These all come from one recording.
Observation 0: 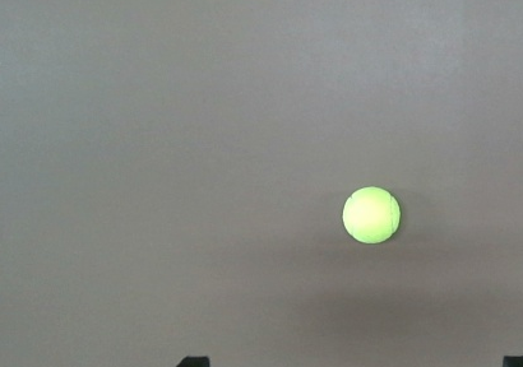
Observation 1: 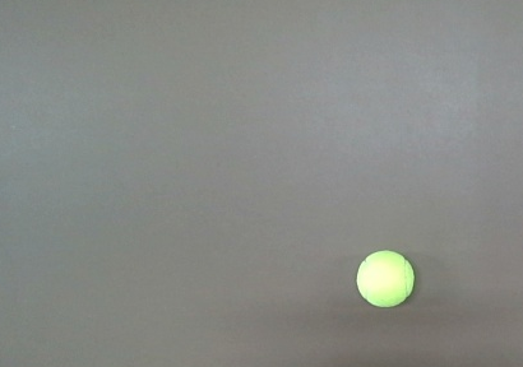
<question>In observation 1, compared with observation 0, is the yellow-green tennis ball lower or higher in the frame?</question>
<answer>lower</answer>
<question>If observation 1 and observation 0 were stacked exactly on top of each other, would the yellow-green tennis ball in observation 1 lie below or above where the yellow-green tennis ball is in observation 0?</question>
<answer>below</answer>
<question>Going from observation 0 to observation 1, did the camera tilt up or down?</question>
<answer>up</answer>
